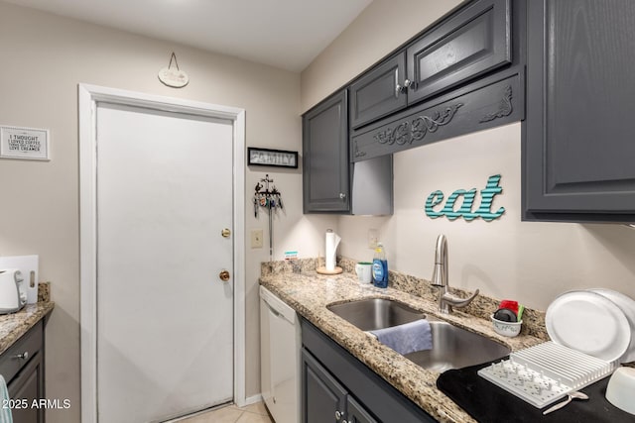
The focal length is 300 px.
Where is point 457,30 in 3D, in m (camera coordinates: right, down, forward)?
(0.49, -0.64, 1.07)

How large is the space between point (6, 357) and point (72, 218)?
2.40 ft

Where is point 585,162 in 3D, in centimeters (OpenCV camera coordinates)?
(65, -12, 73)

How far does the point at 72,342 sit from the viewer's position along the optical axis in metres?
1.68

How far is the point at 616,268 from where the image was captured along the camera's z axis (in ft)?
3.09

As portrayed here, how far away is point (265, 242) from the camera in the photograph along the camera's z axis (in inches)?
85.5

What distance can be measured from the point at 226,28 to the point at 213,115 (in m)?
0.53

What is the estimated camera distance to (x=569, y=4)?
75 cm

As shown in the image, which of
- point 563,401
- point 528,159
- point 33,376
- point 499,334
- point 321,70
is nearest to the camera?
point 563,401

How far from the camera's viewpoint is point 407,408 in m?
0.86

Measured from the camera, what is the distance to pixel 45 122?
1616 millimetres

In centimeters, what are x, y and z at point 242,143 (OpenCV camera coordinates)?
(-52, -47, 209)

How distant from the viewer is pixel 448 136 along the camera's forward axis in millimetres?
1096

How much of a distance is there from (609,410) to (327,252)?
1597 mm

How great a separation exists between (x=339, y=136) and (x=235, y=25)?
870 millimetres

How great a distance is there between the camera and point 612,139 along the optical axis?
2.25 ft

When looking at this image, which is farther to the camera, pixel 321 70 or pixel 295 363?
pixel 321 70

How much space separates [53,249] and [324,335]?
1.53 m

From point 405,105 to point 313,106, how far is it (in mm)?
964

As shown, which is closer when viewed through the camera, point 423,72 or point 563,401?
point 563,401

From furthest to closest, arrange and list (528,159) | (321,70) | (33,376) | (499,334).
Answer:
(321,70) > (33,376) > (499,334) > (528,159)

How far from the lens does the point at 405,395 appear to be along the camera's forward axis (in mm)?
854

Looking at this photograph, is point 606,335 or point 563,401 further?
point 606,335
